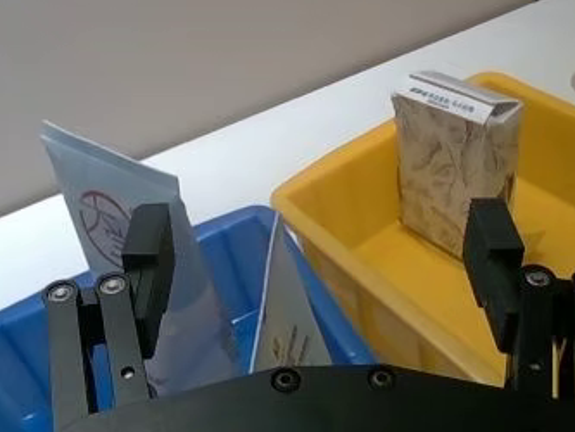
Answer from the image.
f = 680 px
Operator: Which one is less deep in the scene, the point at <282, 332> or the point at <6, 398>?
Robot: Weighing the point at <282, 332> against the point at <6, 398> for camera distance, the nearer is the point at <282, 332>.
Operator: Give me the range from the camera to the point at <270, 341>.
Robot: As far as I can tell, the point at <270, 341> is 0.181m from the camera.
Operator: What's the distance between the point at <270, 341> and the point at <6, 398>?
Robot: The distance separating the point at <270, 341> and the point at <6, 398> is roughly 0.255m.
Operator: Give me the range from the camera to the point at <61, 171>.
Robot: From the viewpoint of this photo, the point at <61, 171> is 0.281m away.
